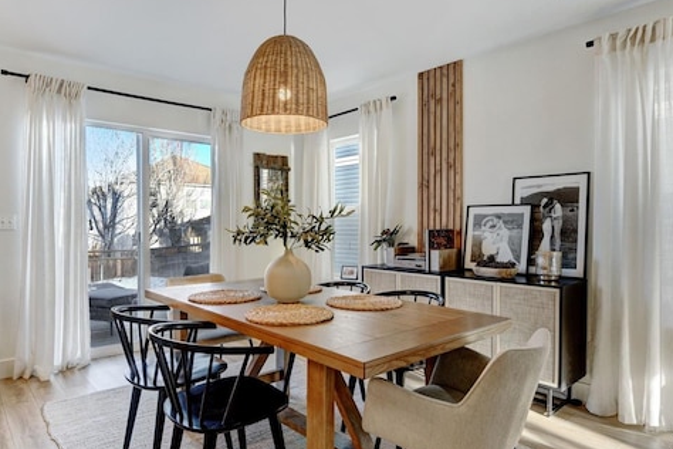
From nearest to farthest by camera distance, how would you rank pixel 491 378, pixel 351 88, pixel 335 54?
pixel 491 378 → pixel 335 54 → pixel 351 88

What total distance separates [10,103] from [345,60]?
2.65m

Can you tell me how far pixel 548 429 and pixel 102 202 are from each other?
381cm

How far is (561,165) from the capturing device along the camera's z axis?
3.18 meters

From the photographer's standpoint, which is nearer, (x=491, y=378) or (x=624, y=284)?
(x=491, y=378)

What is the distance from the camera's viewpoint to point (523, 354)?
140cm

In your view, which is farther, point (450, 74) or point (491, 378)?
point (450, 74)

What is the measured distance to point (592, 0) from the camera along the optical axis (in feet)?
9.25

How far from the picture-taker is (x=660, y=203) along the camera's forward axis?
105 inches

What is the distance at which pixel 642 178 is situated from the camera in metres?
2.73

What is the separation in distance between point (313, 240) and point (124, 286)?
2657 mm

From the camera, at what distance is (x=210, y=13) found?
9.44 feet

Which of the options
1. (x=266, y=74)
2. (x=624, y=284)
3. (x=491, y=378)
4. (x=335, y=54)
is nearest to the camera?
(x=491, y=378)

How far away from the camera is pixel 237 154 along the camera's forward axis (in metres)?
4.59

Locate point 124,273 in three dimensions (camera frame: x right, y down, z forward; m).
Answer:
(-1.97, 0.45, 4.03)

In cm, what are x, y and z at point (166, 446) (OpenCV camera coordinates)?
(-90, 118, 230)

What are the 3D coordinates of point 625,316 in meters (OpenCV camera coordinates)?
(1.72, 0.55, 2.75)

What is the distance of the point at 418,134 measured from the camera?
4.07 meters

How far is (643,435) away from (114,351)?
3.97 m

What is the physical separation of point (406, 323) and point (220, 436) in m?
1.36

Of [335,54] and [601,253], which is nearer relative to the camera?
[601,253]

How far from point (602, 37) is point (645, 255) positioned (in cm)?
137

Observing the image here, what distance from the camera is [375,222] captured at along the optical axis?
4306 mm
